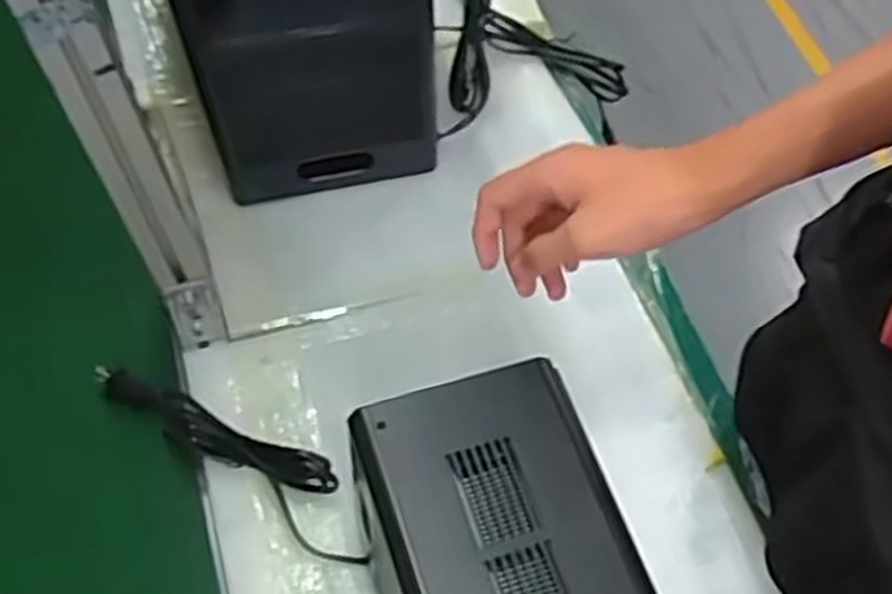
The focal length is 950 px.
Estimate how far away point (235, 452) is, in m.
0.724
